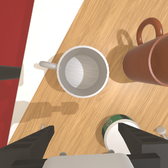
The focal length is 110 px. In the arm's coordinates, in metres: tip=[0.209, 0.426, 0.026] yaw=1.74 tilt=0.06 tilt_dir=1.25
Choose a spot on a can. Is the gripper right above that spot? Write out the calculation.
Can: at (114, 135)
Where the gripper would land: (83, 103)
Gap right in the image ≈ 0.061 m
Gap up in the image ≈ -0.063 m
Image right, in the arm's axes = (cos(yaw), sin(yaw)) = (cos(1.74), sin(1.74)) = (-0.168, 0.986)
Image up, in the arm's axes = (-sin(yaw), cos(yaw)) = (-0.986, -0.168)
Move = gap right · image right + gap up · image up = 0.061 · (-0.168, 0.986) + (-0.063) · (-0.986, -0.168) = (0.052, 0.071) m
New position = tip + move = (0.209, 0.426) + (0.052, 0.071) = (0.261, 0.497) m
Distance to move = √(0.052² + 0.071²) = 0.088 m
Lined up (within 0.02 m)? 0.088 ≥ 0.02, so no
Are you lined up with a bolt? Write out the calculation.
Bolt: at (162, 132)
Where the gripper would land: (83, 103)
Gap right in the image ≈ 0.183 m
Gap up in the image ≈ -0.075 m
Image right, in the arm's axes = (cos(yaw), sin(yaw)) = (cos(1.74), sin(1.74)) = (-0.168, 0.986)
Image up, in the arm's axes = (-sin(yaw), cos(yaw)) = (-0.986, -0.168)
Move = gap right · image right + gap up · image up = 0.183 · (-0.168, 0.986) + (-0.075) · (-0.986, -0.168) = (0.043, 0.193) m
New position = tip + move = (0.209, 0.426) + (0.043, 0.193) = (0.252, 0.619) m
Distance to move = √(0.043² + 0.193²) = 0.198 m
Lined up (within 0.02 m)? 0.198 ≥ 0.02, so no
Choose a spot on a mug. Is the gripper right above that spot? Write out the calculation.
Mug: at (81, 71)
Where the gripper would land: (83, 103)
Gap right in the image ≈ -0.003 m
Gap up in the image ≈ 0.072 m
Image right, in the arm's axes = (cos(yaw), sin(yaw)) = (cos(1.74), sin(1.74)) = (-0.168, 0.986)
Image up, in the arm's axes = (-sin(yaw), cos(yaw)) = (-0.986, -0.168)
Move = gap right · image right + gap up · image up = -0.003 · (-0.168, 0.986) + 0.072 · (-0.986, -0.168) = (-0.070, -0.015) m
New position = tip + move = (0.209, 0.426) + (-0.070, -0.015) = (0.139, 0.411) m
Distance to move = √((-0.070)² + (-0.015)²) = 0.072 m
Lined up (within 0.02 m)? 0.072 ≥ 0.02, so no
